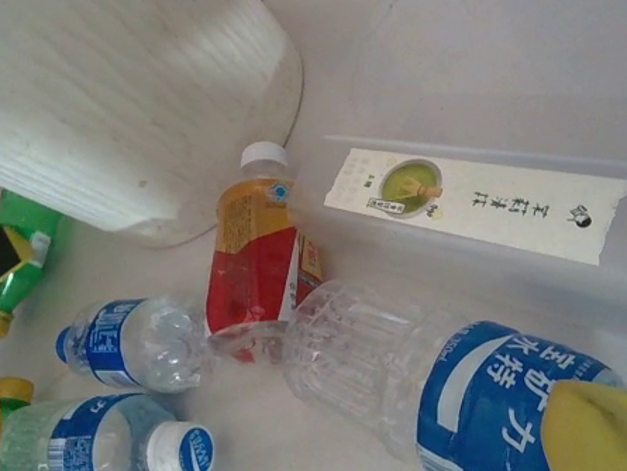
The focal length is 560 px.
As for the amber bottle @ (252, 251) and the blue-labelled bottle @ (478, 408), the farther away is the amber bottle.
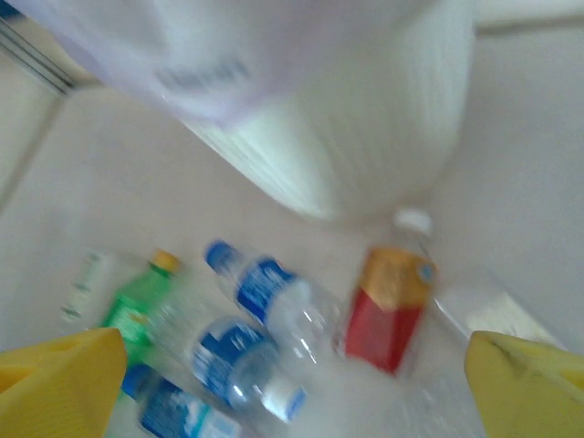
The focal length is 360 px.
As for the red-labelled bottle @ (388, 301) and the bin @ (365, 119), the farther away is the red-labelled bottle.
